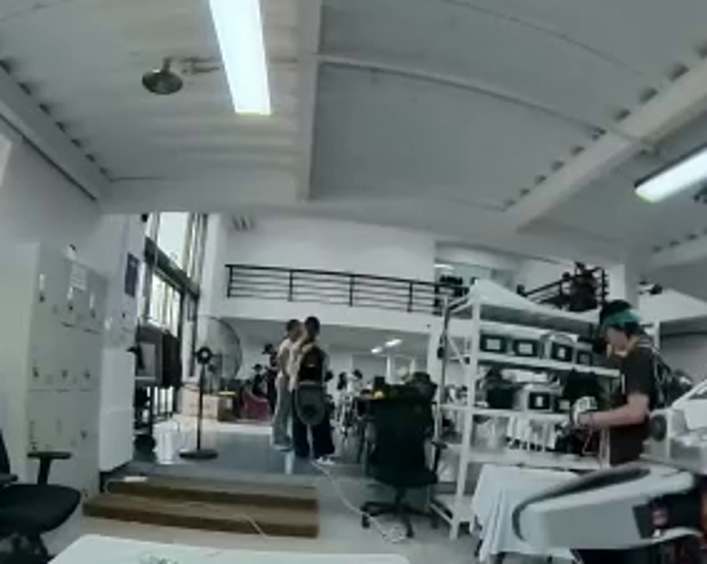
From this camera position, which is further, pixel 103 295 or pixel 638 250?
pixel 638 250

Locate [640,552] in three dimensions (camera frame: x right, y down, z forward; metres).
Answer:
(0.175, 0.139, 0.153)

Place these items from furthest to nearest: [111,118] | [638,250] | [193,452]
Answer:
[638,250] → [193,452] → [111,118]

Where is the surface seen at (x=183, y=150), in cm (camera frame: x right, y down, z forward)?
(-134.0, -113.5, 302.2)

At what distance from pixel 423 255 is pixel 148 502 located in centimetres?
429.8

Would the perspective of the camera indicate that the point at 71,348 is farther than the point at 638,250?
No

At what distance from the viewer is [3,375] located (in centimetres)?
164.9

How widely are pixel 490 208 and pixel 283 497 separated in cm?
331.9

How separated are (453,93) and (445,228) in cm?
148.9

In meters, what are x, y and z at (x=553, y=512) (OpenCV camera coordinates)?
(0.112, 0.115, 0.165)

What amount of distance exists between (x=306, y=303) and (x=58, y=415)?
10.621ft

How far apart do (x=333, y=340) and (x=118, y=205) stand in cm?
309.0

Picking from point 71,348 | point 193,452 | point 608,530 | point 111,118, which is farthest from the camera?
point 193,452

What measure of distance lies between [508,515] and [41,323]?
2939mm

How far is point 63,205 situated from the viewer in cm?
273.6

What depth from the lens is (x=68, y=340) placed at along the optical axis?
214.4 centimetres

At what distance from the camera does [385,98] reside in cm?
247.5

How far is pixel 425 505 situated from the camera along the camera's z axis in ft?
9.761

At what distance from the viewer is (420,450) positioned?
9.648ft

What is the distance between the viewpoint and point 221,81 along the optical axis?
2.285 metres

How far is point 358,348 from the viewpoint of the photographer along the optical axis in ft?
16.915

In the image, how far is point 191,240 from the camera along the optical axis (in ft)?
16.621

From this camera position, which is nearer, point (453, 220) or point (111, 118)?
point (111, 118)
